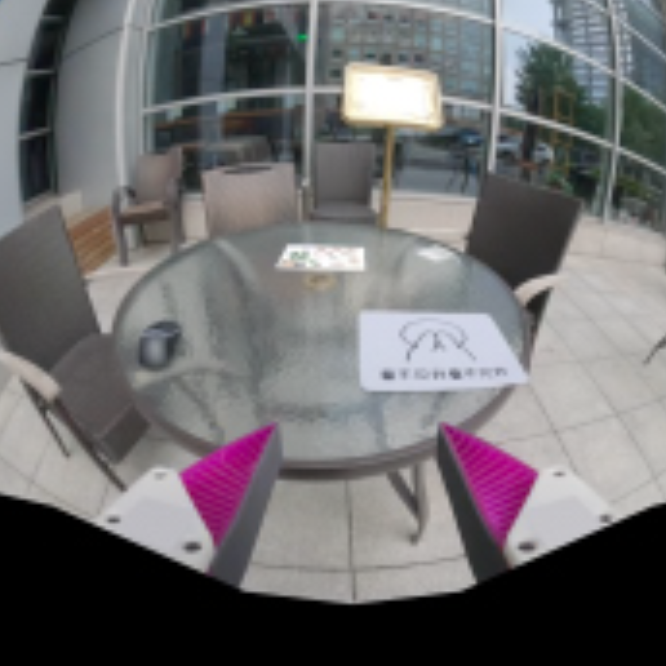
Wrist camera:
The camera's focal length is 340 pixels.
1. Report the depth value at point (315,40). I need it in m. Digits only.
2.16
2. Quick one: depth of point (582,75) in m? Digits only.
2.02
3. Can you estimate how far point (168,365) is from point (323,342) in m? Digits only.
0.26
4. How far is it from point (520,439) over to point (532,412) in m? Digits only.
0.19
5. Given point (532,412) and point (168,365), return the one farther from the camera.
point (532,412)
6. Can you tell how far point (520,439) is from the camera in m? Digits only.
1.24
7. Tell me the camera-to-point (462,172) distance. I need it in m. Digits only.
2.94
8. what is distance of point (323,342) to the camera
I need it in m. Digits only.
0.57
